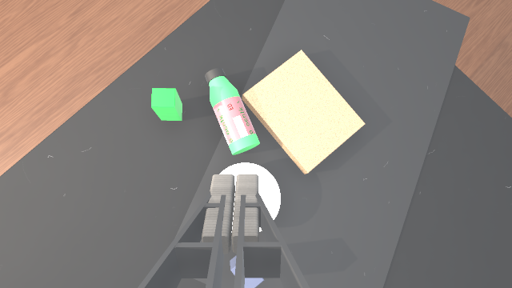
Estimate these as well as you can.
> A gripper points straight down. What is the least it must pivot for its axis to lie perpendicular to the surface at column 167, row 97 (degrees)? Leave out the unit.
0
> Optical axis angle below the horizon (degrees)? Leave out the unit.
79
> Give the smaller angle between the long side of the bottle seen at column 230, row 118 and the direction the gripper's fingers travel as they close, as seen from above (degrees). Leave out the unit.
67
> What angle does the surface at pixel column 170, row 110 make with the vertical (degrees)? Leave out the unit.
1
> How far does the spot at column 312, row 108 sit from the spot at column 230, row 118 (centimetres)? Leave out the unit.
13.0
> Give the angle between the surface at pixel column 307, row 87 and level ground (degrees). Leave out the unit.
0
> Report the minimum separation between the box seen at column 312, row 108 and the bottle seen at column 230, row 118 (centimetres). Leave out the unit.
0.5
